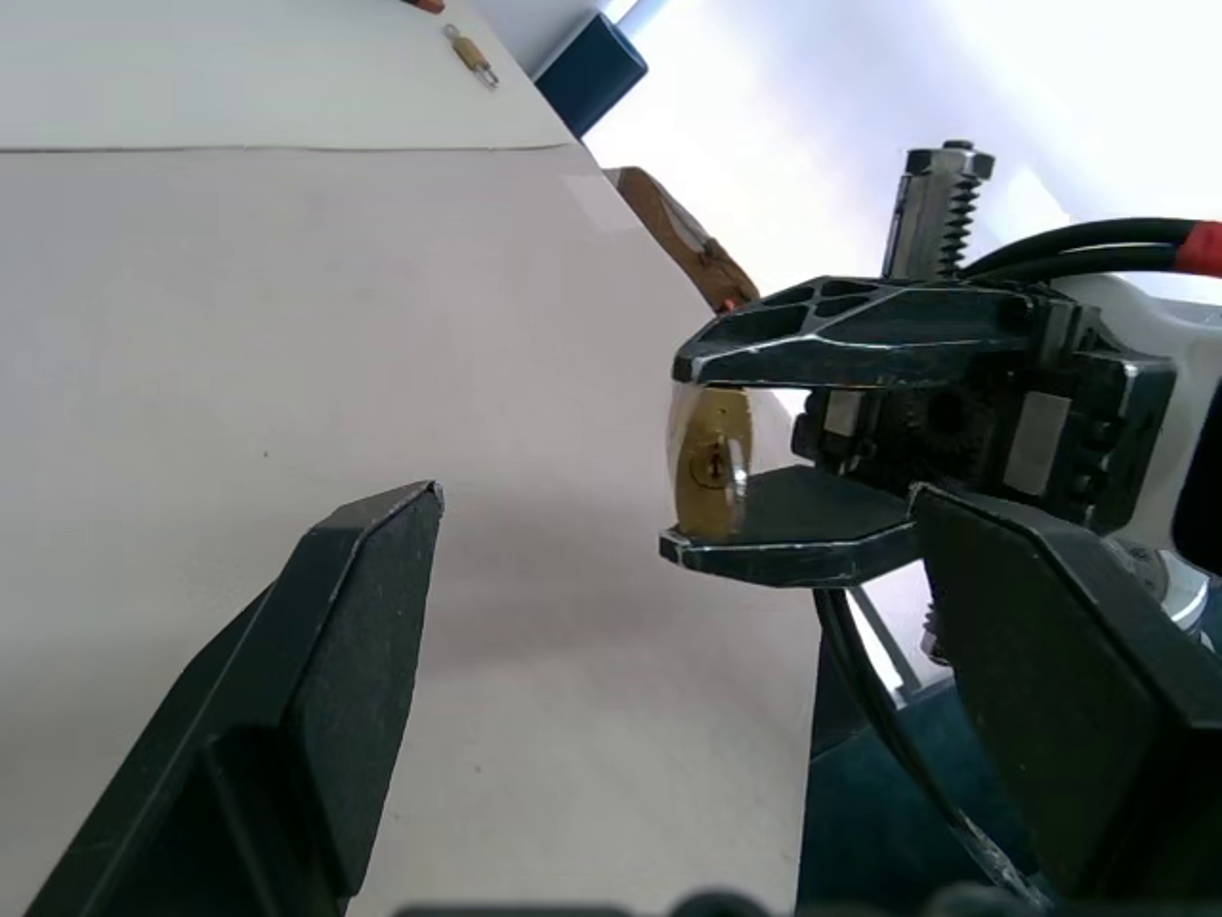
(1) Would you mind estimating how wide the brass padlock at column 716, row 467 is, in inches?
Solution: Best guess: 0.5 inches.
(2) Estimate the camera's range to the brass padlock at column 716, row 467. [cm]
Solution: Around 11.3 centimeters.
